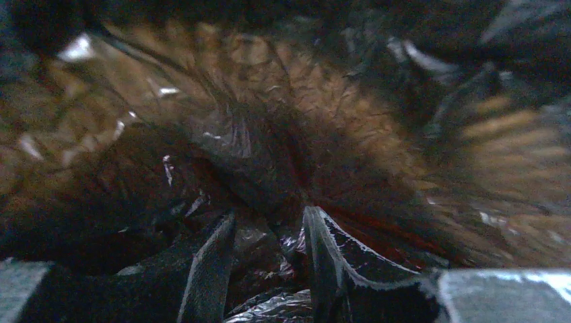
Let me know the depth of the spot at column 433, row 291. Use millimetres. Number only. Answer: 33
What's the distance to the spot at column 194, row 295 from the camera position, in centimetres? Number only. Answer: 7.8
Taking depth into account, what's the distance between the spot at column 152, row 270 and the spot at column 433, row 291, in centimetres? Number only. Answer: 6.6
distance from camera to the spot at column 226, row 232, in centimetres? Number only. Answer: 11.9
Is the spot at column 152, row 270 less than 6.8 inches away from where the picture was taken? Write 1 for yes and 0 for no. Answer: 1
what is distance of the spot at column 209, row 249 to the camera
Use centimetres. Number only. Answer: 9.4
